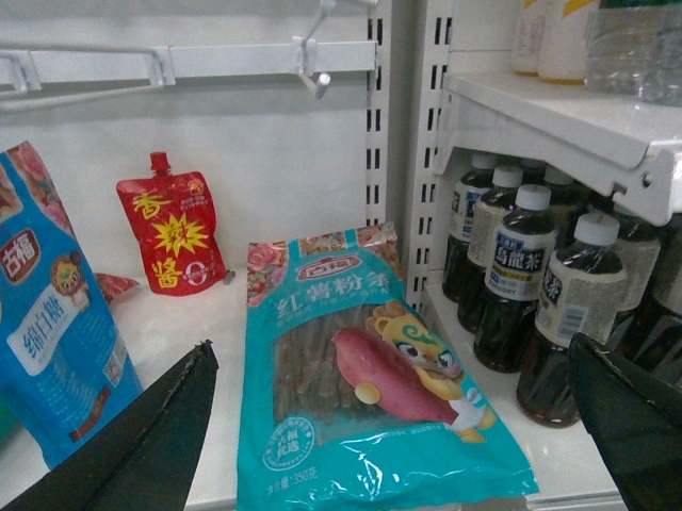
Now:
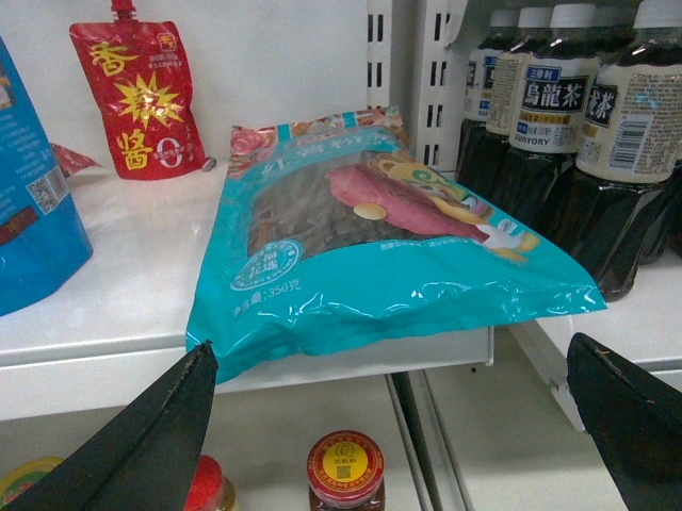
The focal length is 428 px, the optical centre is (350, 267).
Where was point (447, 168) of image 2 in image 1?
[436, 267]
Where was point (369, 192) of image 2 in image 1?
[366, 367]
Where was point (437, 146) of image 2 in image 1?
[428, 249]
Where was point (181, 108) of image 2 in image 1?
[206, 236]
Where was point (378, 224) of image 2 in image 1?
[374, 406]
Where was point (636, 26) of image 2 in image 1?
[576, 235]
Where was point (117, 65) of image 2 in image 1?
[154, 209]
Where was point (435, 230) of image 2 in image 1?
[416, 415]
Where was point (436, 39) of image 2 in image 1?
[426, 167]
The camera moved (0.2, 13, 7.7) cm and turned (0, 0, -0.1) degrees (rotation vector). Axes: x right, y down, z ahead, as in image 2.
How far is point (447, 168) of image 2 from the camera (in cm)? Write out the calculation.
Match in image 1: (436, 267)
Lens distortion: small
Without the rotation = (436, 267) rotated by (0, 0, 0.1) degrees = (436, 267)
Parallax in y = 267 - 168 = 99 px
Pixels from centre = 267 - 267 = 0 px
Depth = (focal length * move down - pixels from centre * move ahead) / parallax = (428 * 13 - 0 * 7.7) / 99 = (5564 - 0) / 99 = 5564 / 99 = 56.2 cm
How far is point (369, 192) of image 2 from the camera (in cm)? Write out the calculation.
Match in image 1: (366, 367)
Lens distortion: small
Without the rotation = (366, 367) rotated by (0, 0, 0.1) degrees = (366, 367)
Parallax in y = 367 - 192 = 175 px
Pixels from centre = 367 - 267 = 100 px
Depth = (focal length * move down - pixels from centre * move ahead) / parallax = (428 * 13 - 100 * 7.7) / 175 = (5564 - 770) / 175 = 4794 / 175 = 27.4 cm
